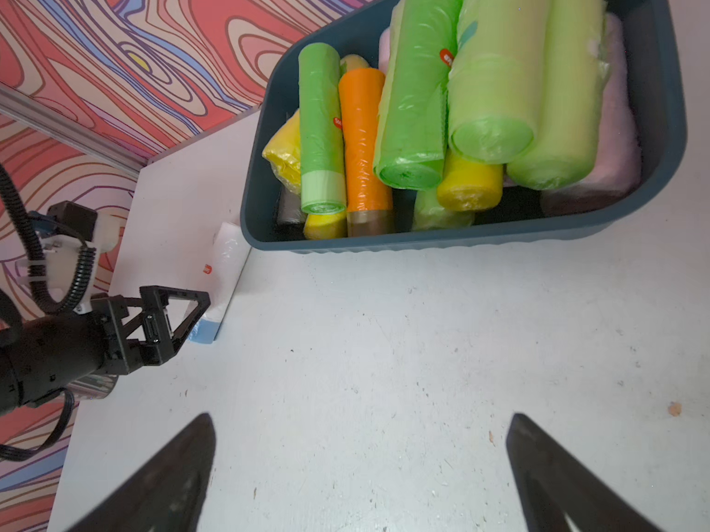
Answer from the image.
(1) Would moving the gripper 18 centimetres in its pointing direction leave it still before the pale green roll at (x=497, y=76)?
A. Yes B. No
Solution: B
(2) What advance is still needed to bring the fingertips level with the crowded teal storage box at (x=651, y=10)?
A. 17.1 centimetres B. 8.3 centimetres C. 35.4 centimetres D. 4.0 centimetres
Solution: A
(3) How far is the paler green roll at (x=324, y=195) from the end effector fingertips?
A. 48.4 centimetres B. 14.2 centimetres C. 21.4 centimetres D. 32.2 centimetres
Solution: C
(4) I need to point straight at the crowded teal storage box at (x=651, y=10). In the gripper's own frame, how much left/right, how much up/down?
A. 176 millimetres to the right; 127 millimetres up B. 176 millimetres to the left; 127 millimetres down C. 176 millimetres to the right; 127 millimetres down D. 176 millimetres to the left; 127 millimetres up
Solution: A
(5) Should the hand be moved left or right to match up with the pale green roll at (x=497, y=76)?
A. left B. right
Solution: B
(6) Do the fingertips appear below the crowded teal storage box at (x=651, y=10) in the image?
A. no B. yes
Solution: B
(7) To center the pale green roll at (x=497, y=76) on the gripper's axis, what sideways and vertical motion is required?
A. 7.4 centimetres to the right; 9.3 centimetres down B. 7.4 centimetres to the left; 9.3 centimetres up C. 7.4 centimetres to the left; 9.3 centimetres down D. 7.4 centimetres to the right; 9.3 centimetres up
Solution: D
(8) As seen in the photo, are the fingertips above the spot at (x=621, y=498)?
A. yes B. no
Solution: A
